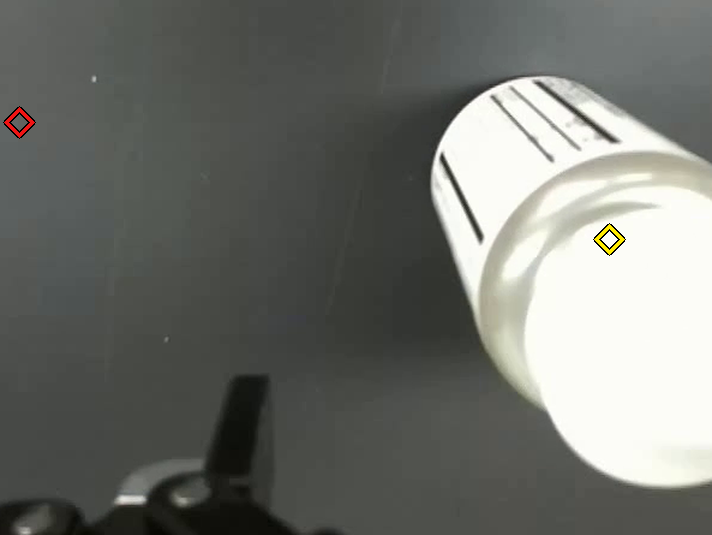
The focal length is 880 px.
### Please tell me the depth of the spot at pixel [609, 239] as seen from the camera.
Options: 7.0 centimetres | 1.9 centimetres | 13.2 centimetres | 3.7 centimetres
13.2 centimetres

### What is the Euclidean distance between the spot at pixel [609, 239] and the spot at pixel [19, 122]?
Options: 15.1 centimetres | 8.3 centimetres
15.1 centimetres

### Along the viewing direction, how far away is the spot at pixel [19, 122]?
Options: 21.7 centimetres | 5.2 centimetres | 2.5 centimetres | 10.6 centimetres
21.7 centimetres

